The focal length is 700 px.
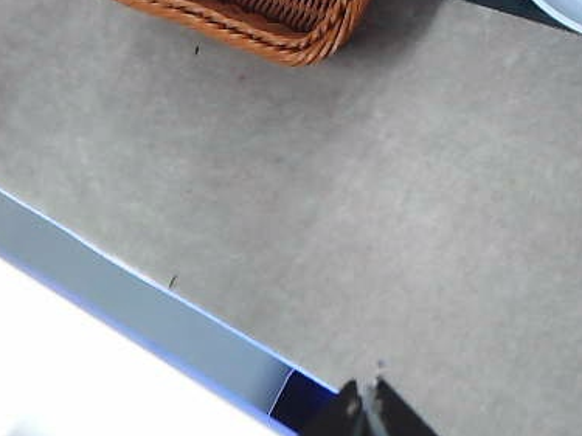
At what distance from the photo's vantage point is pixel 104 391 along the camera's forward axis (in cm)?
46.9

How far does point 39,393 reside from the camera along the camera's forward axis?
49.2cm

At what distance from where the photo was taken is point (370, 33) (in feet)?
1.439

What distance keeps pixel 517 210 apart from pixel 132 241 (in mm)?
258

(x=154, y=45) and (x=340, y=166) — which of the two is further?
(x=154, y=45)

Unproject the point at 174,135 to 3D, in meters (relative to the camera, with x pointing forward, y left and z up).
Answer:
(0.492, 0.078, 0.055)

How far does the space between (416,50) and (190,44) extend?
0.165 metres

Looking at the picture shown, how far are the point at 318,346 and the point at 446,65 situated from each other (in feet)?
0.597

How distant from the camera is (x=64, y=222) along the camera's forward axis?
51.9cm

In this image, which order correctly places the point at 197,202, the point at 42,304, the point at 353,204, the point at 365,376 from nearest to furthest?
the point at 365,376, the point at 353,204, the point at 197,202, the point at 42,304

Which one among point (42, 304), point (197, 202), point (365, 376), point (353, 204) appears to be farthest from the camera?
point (42, 304)

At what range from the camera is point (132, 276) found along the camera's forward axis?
0.484 m

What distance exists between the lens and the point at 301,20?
0.449 m

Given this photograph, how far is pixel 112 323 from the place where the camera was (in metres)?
0.483

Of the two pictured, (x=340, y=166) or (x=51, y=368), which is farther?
(x=51, y=368)

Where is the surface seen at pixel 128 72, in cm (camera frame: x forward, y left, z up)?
(52.3, 11.4, 10.3)

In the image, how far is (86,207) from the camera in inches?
20.20

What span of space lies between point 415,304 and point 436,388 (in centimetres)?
4.8

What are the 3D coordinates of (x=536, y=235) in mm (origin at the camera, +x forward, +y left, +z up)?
(365, -131, -9)

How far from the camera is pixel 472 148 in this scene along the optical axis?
1.287 feet

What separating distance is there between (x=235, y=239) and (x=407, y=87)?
143mm

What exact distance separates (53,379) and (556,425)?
0.330m

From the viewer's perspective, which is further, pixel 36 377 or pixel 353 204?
pixel 36 377
